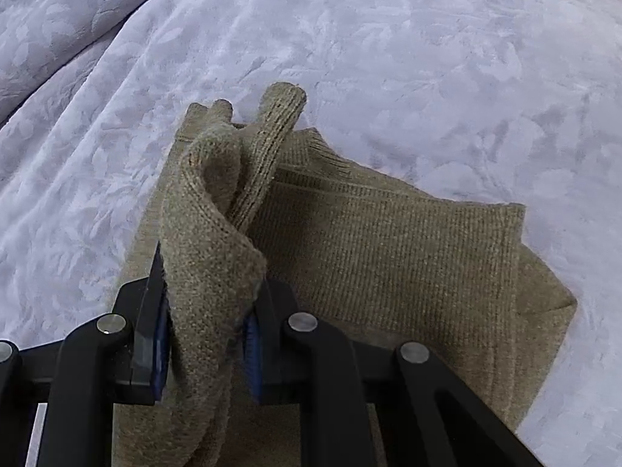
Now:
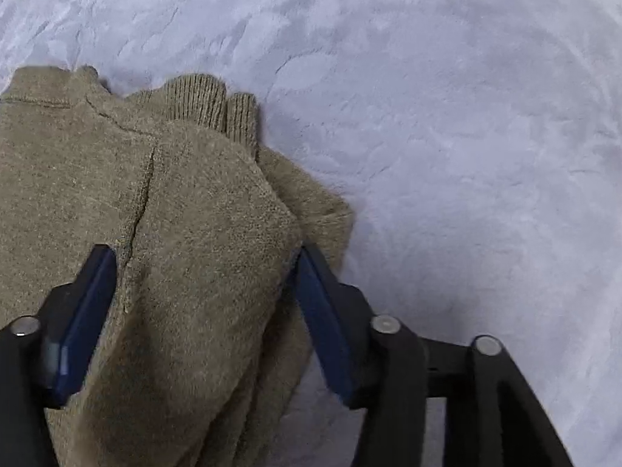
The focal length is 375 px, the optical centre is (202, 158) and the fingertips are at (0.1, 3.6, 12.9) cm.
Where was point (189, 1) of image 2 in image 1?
[445, 81]
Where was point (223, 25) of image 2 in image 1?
[486, 120]
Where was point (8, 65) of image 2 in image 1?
[210, 98]
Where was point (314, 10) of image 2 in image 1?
[562, 127]
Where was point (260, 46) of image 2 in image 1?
[522, 152]
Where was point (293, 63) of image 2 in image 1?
[547, 174]
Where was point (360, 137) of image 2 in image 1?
[586, 245]
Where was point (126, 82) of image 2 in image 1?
[387, 155]
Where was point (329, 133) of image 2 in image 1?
[567, 239]
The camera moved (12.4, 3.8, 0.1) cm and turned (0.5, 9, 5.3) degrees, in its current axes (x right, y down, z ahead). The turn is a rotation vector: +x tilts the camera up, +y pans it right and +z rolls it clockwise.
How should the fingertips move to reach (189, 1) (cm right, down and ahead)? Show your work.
Same point in image 1: (445, 81)
Lens distortion: too large to triangulate
Estimated depth: about 21.6 cm
Right of the camera: about -0.8 cm
Down from the camera: about -9.6 cm
Offset = (right, down, depth) - fingertips = (-0.8, -9.6, 21.6) - (0.1, 3.6, 12.9) = (-0.9, -13.2, 8.7) cm
Between the fingers? no
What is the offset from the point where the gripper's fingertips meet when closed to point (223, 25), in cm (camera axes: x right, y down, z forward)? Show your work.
Same point in image 1: (486, 120)
Lens distortion: too large to triangulate
Estimated depth: about 19.5 cm
Right of the camera: about 1.1 cm
Down from the camera: about -7.2 cm
Offset = (right, down, depth) - fingertips = (1.1, -7.2, 19.5) - (0.1, 3.6, 12.9) = (1.0, -10.8, 6.6) cm
Between the fingers? no
